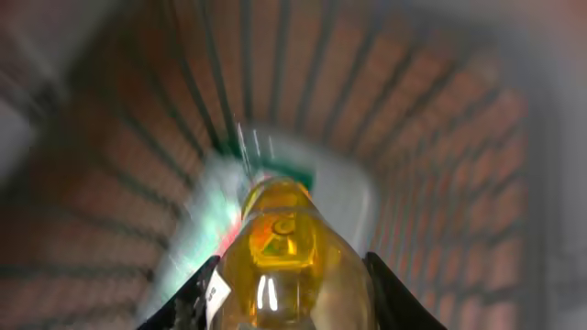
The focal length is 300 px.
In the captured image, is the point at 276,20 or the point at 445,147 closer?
the point at 276,20

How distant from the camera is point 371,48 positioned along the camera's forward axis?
24.8 centimetres

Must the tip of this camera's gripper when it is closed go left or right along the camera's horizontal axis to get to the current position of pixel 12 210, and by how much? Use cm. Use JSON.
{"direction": "left", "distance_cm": 14.7}

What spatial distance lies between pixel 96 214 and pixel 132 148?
0.055 metres

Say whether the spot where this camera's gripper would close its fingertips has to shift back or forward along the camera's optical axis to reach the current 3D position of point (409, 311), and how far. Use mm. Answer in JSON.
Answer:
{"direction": "back", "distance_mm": 33}

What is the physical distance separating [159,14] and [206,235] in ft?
0.757

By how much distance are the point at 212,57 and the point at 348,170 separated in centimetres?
23.5

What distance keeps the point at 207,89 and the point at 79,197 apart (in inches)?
6.51

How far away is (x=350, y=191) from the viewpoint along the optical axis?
416mm

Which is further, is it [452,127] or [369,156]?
[369,156]

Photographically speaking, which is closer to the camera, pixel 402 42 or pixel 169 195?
pixel 402 42

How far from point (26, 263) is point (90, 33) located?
5.46 inches

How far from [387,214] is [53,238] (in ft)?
1.048

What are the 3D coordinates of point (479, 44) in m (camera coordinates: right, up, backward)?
(0.130, 0.086, -0.208)

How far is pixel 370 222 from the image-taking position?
39.7 cm

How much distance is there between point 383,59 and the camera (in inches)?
10.03

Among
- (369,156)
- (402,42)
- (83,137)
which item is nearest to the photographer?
(83,137)

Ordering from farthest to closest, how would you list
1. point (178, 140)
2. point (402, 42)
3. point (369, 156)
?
point (369, 156) > point (178, 140) > point (402, 42)

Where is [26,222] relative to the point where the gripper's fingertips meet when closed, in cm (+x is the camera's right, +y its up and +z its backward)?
(-14.9, 0.2, -6.8)

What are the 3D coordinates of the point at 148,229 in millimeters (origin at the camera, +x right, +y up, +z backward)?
(-146, -64, -294)

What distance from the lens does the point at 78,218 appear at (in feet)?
0.657

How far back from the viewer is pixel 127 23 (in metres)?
0.192

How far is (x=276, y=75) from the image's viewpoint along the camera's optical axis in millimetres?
314

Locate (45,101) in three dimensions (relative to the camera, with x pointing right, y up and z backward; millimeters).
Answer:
(-131, 34, -154)

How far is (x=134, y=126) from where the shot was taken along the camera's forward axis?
0.748ft

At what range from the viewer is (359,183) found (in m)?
0.417

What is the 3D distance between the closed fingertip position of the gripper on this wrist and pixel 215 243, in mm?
266
